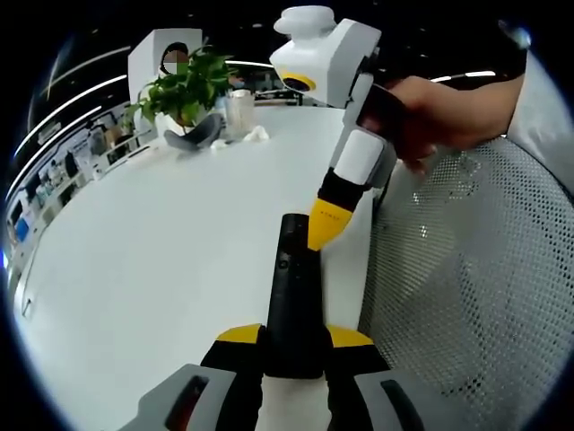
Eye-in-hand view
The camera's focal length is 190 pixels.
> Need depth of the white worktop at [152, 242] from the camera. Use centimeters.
Depth: 18.5 cm.
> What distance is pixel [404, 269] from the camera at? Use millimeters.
Approximately 146 mm.
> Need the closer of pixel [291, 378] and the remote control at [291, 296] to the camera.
That would be pixel [291, 378].
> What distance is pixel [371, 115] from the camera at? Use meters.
I'd estimate 0.082 m.
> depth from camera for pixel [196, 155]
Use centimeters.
Roughly 40.1 cm.
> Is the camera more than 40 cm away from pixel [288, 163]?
nope
